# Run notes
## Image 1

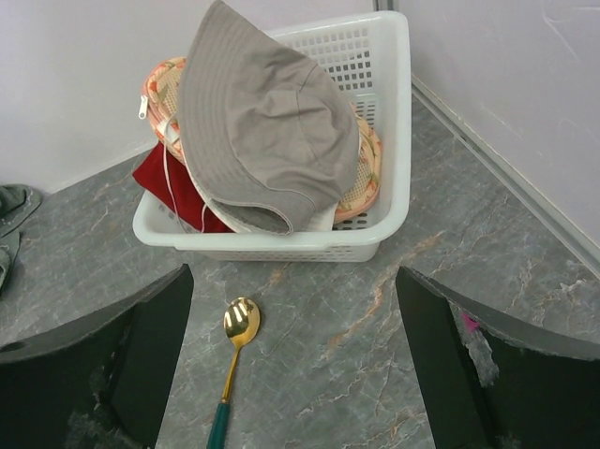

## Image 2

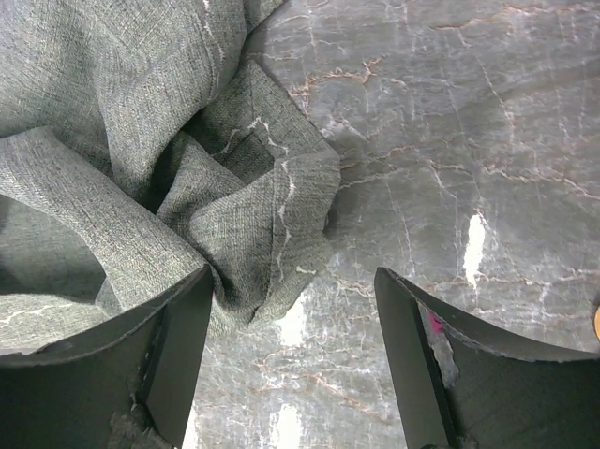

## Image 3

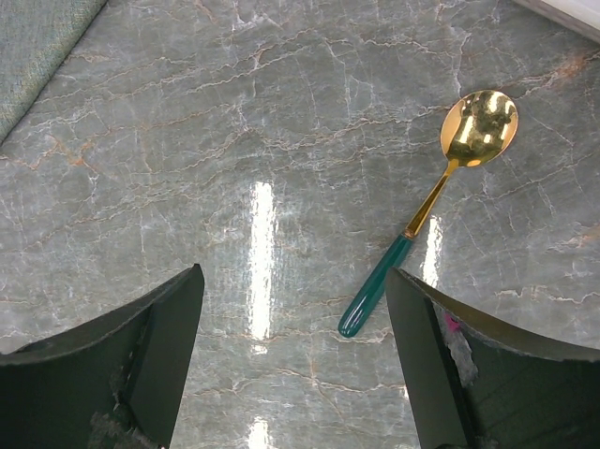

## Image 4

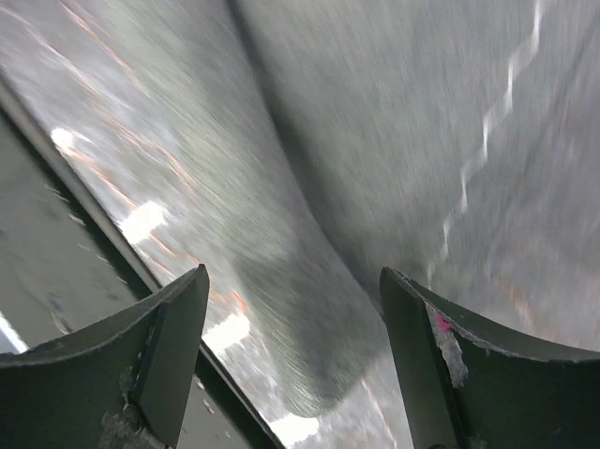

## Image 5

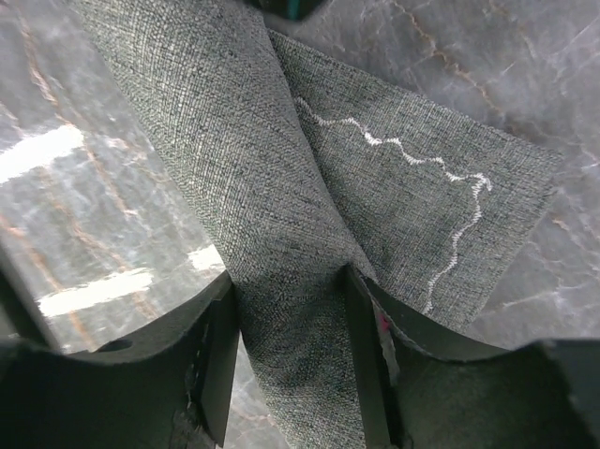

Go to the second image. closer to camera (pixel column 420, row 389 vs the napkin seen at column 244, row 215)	pixel column 420, row 389
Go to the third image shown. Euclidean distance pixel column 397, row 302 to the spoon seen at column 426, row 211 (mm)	126
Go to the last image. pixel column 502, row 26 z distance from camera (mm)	127
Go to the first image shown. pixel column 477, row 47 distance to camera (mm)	410
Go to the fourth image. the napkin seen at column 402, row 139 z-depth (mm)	167
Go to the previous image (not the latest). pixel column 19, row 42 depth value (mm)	212
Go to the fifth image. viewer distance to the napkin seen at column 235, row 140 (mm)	116
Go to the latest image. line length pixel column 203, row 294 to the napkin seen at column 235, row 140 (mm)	49
